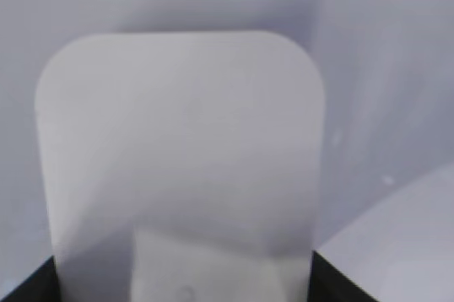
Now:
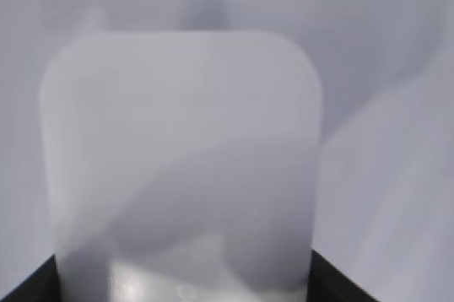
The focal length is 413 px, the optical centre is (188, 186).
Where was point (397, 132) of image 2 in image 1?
out of view
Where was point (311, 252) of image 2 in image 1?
on the gripper
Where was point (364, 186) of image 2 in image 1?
out of view
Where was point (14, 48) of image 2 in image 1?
out of view
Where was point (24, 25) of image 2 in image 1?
out of view
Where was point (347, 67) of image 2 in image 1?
out of view
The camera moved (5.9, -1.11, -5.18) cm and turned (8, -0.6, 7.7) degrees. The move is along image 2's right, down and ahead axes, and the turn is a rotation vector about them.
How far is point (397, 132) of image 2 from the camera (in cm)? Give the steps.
Same point in image 1: out of view, so can't triangulate
Depth ≈ 17.9 cm
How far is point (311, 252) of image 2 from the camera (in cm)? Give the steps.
Same point in image 1: it moves with the camera, so can't triangulate
Depth ≈ 11.2 cm
